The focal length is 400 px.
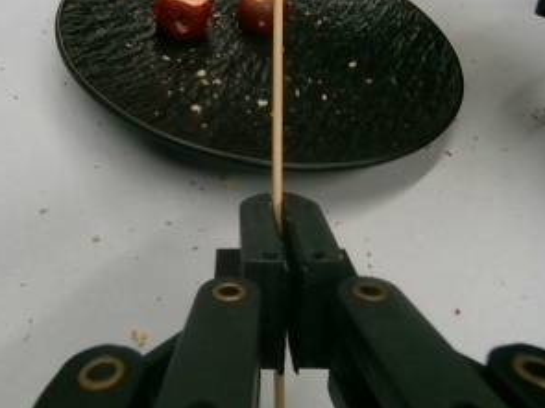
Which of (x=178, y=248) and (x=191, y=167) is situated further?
(x=191, y=167)

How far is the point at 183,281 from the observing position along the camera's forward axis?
5.44 inches

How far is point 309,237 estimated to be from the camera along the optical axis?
0.09 metres

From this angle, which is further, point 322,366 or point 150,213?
point 150,213

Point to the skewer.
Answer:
(278,95)

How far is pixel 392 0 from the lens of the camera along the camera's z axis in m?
0.26

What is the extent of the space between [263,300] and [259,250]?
0.01 m

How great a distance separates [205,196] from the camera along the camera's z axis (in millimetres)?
163

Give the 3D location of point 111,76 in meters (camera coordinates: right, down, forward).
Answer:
(-0.070, -0.055, 0.167)

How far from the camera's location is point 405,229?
0.17 m

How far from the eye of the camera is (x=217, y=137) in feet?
0.52

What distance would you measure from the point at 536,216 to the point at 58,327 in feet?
0.67

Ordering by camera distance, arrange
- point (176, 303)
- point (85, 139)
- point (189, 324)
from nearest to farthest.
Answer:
point (189, 324) < point (176, 303) < point (85, 139)

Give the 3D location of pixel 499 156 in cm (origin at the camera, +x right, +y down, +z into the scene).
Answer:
(11.6, -2.5, 21.7)

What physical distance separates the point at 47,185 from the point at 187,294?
0.07 meters

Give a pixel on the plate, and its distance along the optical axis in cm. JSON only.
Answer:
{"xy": [359, 85], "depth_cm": 21.4}

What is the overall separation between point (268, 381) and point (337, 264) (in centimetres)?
5.8

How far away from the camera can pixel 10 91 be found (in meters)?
0.18

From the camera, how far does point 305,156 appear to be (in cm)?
15.9
